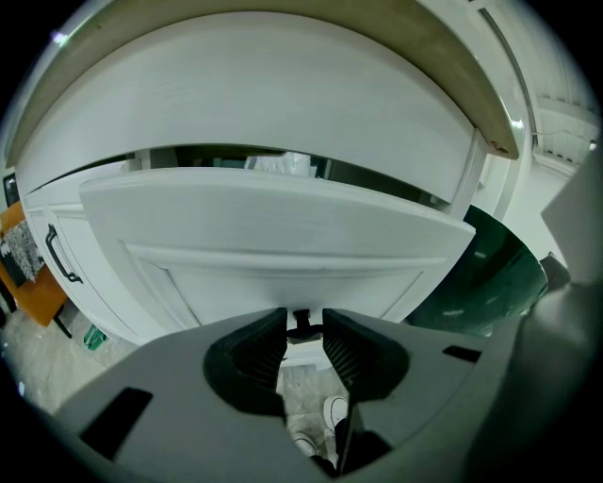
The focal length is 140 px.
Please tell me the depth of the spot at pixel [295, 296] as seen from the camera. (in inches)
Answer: 3.8
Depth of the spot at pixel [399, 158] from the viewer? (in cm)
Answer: 8.2
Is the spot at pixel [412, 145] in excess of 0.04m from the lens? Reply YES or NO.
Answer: YES
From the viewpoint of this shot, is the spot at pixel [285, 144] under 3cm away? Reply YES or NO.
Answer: NO
